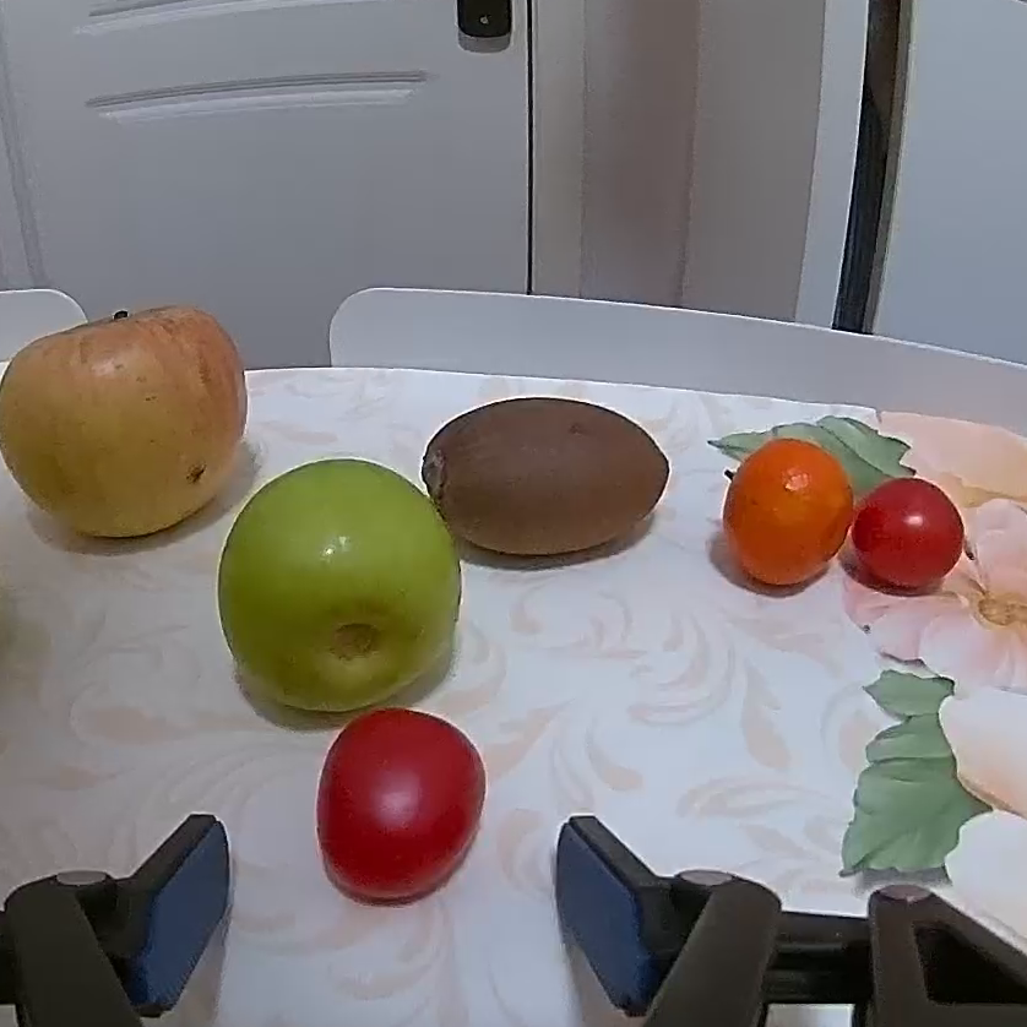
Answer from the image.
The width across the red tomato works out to 3cm.
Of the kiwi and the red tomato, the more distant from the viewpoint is the kiwi.
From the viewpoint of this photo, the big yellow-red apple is 23cm away.
